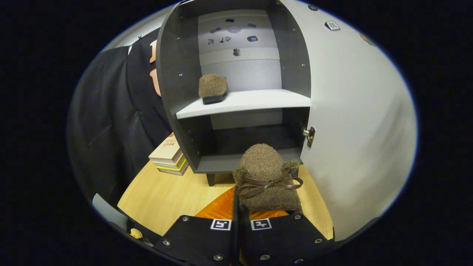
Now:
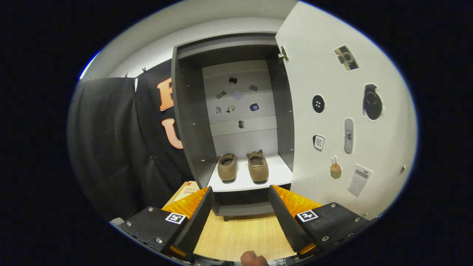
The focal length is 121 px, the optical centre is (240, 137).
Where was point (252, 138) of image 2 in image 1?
[249, 67]
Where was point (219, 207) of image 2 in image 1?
[200, 158]
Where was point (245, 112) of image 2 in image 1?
[241, 42]
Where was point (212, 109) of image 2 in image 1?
[204, 41]
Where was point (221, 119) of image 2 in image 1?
[212, 49]
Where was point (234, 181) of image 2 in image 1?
[221, 102]
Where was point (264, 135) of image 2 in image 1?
[264, 65]
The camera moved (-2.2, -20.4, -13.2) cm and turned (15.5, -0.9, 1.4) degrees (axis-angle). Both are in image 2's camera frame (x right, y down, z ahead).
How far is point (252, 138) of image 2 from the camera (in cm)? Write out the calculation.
Match in image 1: (249, 67)
Lens distortion: too large to triangulate
Depth by eye: about 63.8 cm
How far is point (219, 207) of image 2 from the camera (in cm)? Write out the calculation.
Match in image 1: (200, 158)
Lens distortion: too large to triangulate
Depth by eye: about 47.9 cm
